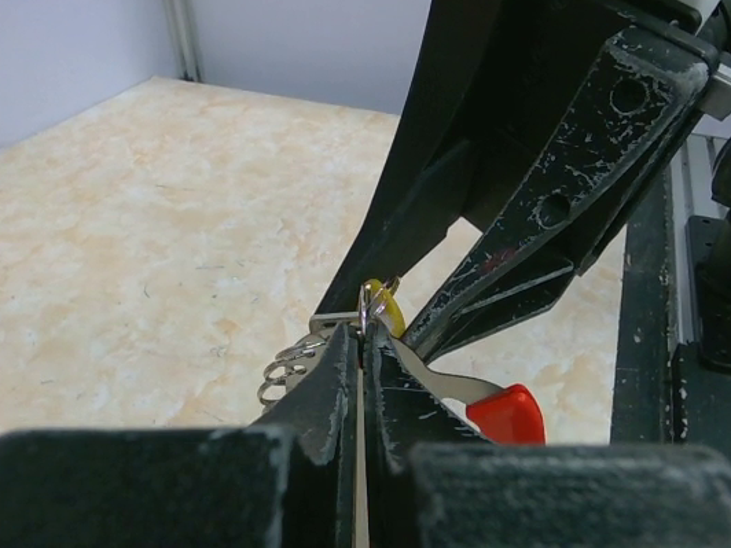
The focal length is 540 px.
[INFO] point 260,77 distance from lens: 85.2 centimeters
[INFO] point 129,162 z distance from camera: 61.5 centimeters
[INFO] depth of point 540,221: 14.4 centimeters
